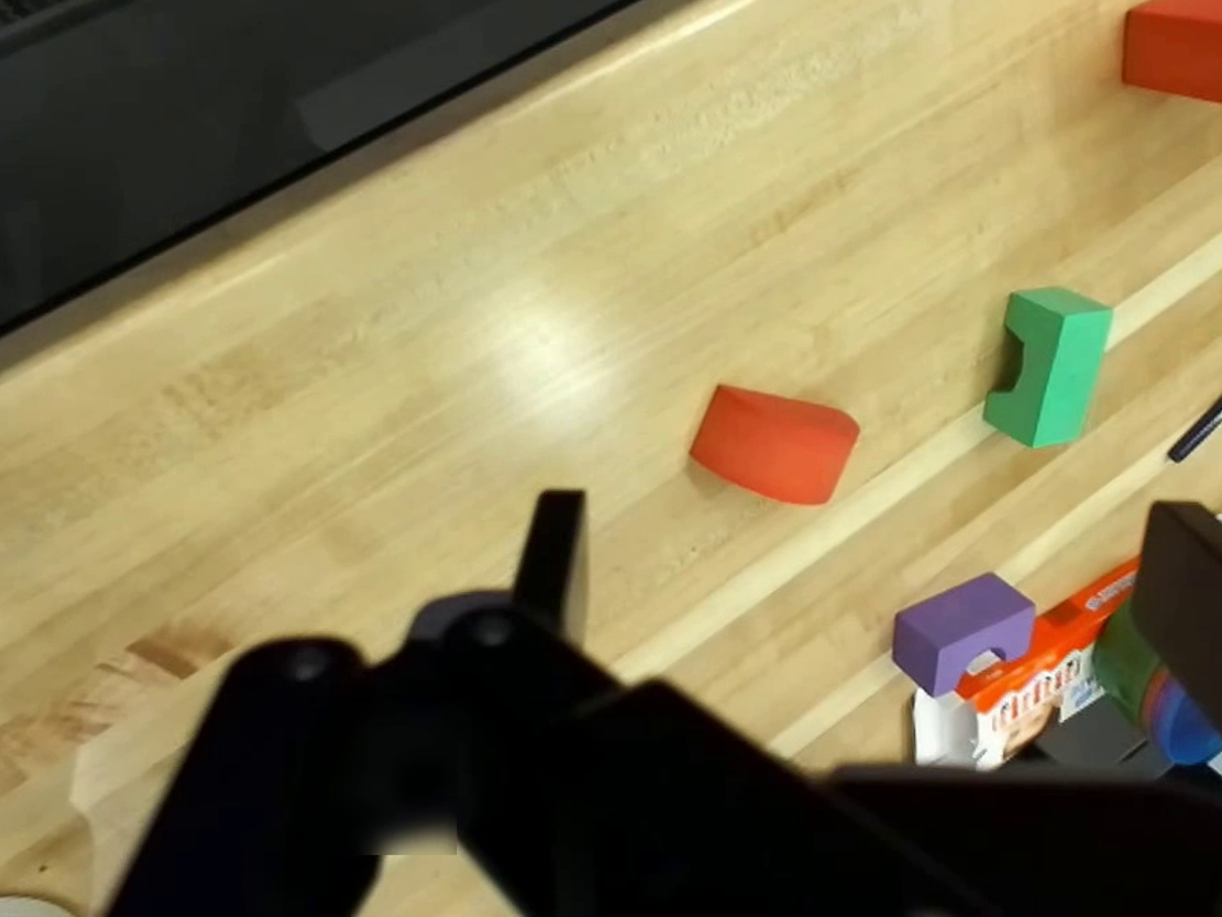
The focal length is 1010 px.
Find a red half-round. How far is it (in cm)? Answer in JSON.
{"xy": [776, 445], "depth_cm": 43.6}
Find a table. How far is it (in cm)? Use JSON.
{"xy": [461, 338], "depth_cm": 37.9}
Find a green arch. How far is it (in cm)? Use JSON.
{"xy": [1064, 368], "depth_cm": 51.1}
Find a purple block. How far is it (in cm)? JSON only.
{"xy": [952, 628], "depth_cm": 58.3}
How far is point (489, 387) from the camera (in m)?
0.39
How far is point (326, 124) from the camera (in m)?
1.25
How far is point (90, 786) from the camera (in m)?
0.39
